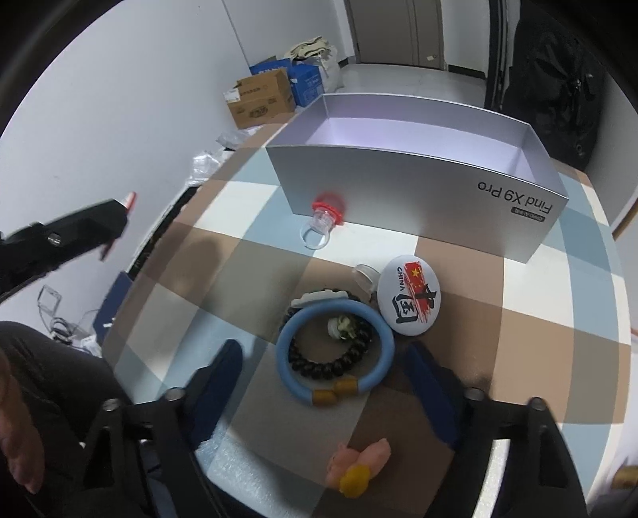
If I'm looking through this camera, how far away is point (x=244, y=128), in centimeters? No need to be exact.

around 93cm

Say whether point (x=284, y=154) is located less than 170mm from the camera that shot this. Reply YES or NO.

YES

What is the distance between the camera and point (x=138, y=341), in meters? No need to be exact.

around 0.15m

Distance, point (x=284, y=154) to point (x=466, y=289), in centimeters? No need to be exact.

around 14cm

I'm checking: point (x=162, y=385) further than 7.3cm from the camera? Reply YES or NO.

YES

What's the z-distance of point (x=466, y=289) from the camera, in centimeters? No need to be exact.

around 13cm

